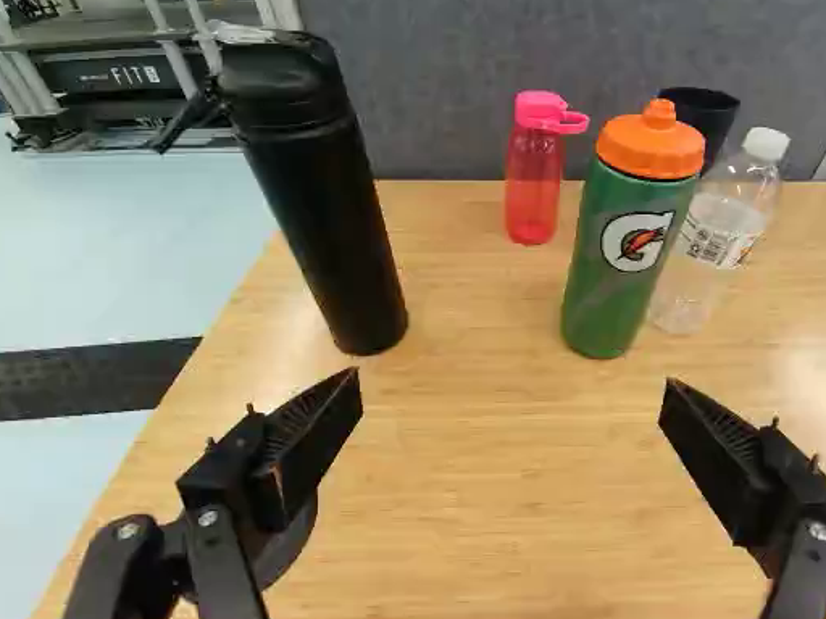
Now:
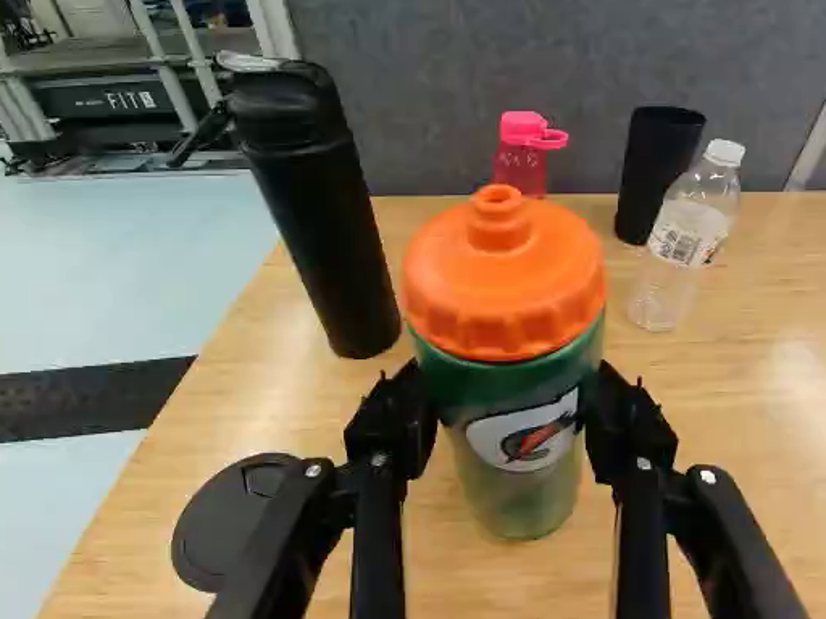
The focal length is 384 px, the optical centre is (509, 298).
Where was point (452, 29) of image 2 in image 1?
[465, 1]
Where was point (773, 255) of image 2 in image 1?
[800, 251]
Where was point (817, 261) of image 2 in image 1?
out of view
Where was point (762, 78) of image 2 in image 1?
[795, 60]
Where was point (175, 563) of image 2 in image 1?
hidden
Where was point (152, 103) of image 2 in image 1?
[157, 78]
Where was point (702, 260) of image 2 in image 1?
[734, 260]
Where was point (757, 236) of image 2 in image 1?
[783, 230]
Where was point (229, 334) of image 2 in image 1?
[228, 326]
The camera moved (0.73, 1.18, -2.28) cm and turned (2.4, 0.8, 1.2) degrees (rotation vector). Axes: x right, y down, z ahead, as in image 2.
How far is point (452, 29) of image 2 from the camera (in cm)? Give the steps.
In image 1: (465, 1)
Lens distortion: small
Corrected for the turn = (465, 1) rotated by (-2.4, -0.8, -1.2) degrees = (455, 26)
Shift in x = 455 - 452 = 3 px, too small to triangulate
Depth by eye ≈ 52.3 cm
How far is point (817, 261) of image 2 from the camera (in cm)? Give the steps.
In image 1: out of view, so can't triangulate
Depth by eye ≈ 52.4 cm
